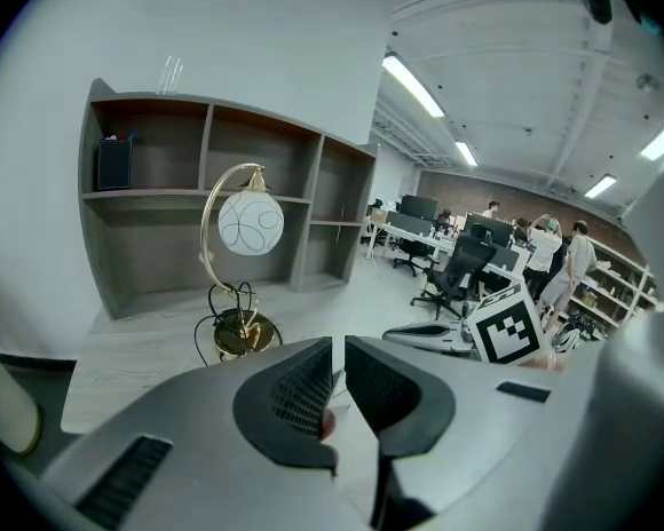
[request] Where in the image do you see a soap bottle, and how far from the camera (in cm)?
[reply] This photo doesn't show any soap bottle.
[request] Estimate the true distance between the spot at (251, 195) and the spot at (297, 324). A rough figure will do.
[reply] 33 cm
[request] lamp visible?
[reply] yes
